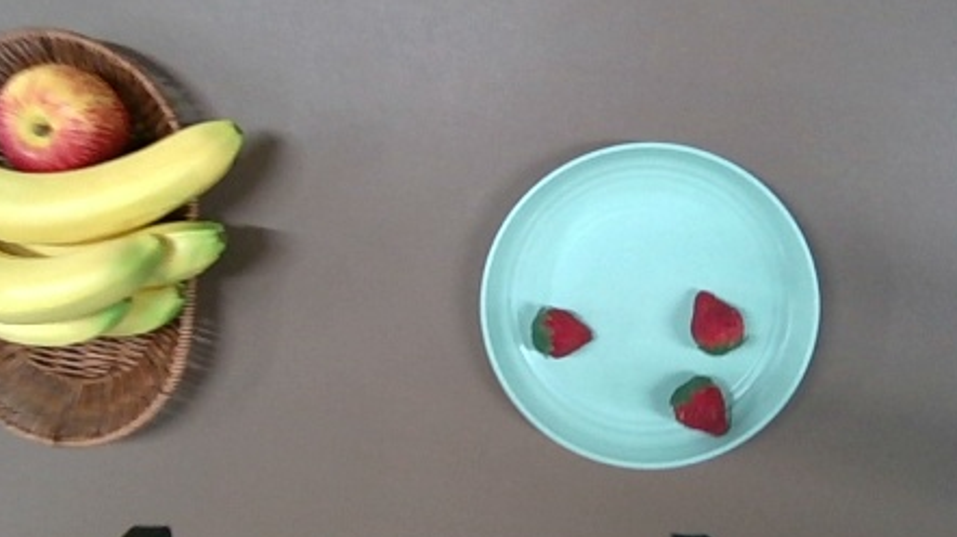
**how wide would u say the plate near (633, 228) is
(in cm)**
19.9 centimetres

**Need depth of the red strawberry near (700, 405) from the camera. (in cm)**
50.1 centimetres

